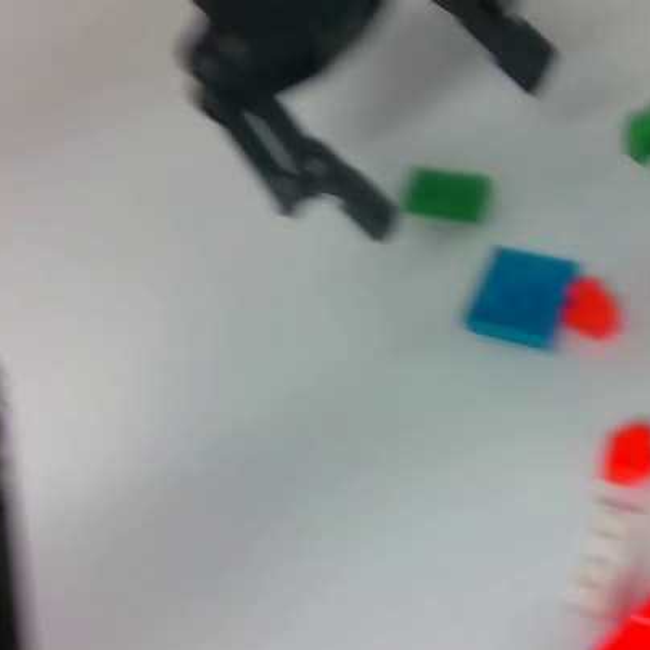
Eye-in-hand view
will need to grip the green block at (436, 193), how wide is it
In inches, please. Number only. 0.7
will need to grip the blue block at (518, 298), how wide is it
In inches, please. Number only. 1.2
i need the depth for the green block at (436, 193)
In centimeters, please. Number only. 36.8
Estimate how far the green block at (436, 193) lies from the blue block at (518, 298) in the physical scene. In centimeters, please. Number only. 6.2
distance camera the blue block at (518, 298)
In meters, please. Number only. 0.333
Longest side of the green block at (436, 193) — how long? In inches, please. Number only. 1.2
